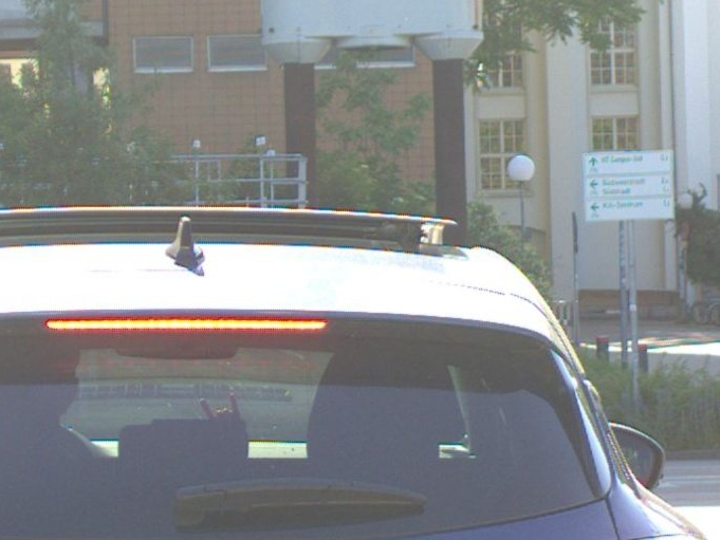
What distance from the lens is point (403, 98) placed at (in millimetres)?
67135

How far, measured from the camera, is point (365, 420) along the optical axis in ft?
16.6

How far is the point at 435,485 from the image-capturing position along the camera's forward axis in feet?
16.3

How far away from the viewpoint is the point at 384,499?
4.99 meters

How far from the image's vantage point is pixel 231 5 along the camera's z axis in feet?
261

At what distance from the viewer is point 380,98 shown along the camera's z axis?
68400 millimetres

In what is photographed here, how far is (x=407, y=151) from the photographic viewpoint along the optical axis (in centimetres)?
6688
